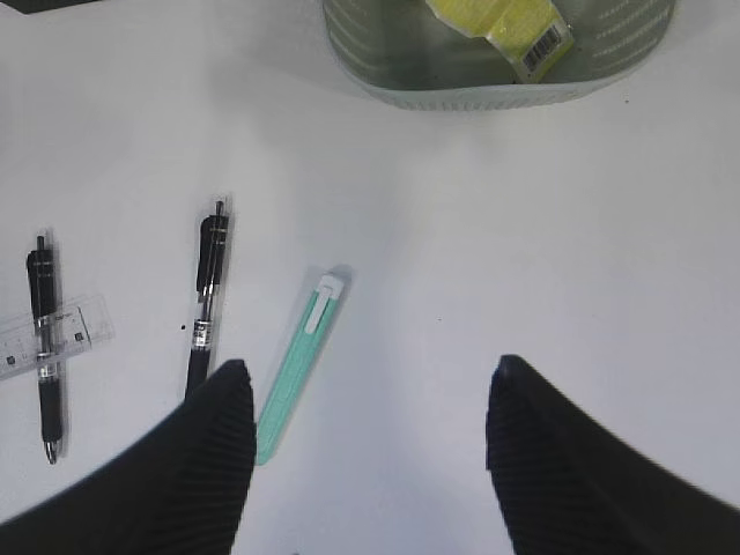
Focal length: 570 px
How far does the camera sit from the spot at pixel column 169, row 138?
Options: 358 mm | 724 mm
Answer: 358 mm
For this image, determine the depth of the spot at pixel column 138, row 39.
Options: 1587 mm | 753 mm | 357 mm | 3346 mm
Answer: 357 mm
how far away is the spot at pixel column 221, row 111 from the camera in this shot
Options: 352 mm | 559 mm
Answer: 352 mm
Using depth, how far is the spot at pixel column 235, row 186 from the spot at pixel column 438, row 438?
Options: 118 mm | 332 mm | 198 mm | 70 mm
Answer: 198 mm
